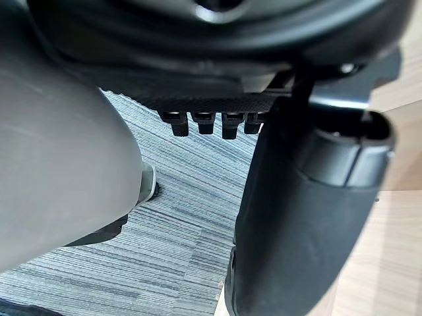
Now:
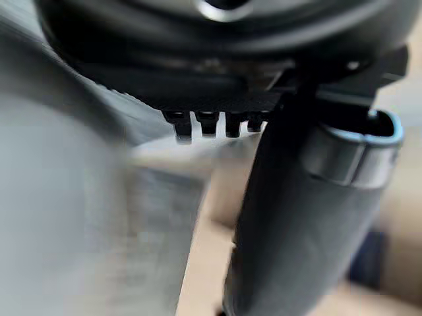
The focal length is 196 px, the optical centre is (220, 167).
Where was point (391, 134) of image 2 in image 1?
on the gripper
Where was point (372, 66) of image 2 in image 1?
on the gripper
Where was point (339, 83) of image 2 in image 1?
on the gripper
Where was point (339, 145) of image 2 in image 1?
on the gripper
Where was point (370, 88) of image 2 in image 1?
on the gripper
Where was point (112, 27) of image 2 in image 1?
on the gripper
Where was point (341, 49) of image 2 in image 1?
on the gripper
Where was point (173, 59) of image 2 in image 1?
on the gripper
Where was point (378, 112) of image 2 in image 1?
on the gripper
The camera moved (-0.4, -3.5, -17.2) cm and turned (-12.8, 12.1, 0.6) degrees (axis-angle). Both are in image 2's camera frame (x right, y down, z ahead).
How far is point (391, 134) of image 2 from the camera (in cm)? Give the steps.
In image 1: it moves with the camera, so can't triangulate
Estimated depth ≈ 4.6 cm
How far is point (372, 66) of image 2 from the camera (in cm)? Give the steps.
In image 1: it moves with the camera, so can't triangulate
Estimated depth ≈ 4.5 cm
